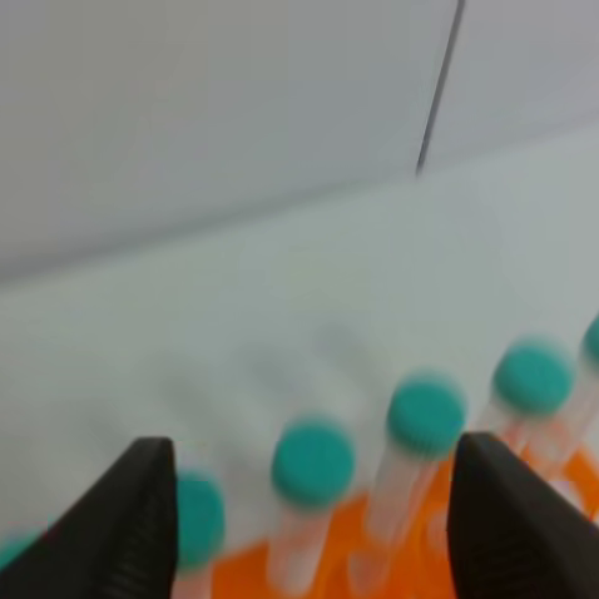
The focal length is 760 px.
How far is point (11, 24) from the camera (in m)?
0.32
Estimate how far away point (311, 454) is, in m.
0.20
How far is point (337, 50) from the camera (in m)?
0.42
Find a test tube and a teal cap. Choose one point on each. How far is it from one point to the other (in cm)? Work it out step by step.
Test tube: at (315, 454), depth ≈ 20.1 cm
Teal cap: at (426, 416), depth ≈ 21.3 cm
Gap across the image ≈ 3.3 cm
Depth gap = 21.3 - 20.1 = 1.2 cm
Straight-line distance = √(gap across the image² + depth gap²) = √(3.3² + 1.2²) = 3.5 cm
